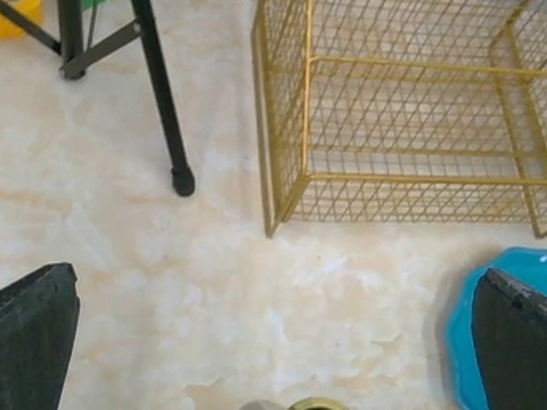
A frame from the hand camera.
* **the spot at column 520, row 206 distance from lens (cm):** 63.5
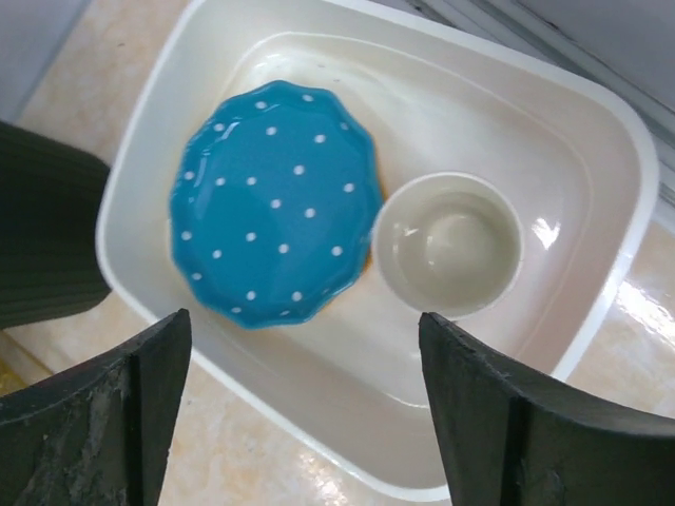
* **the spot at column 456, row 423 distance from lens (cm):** 11.1
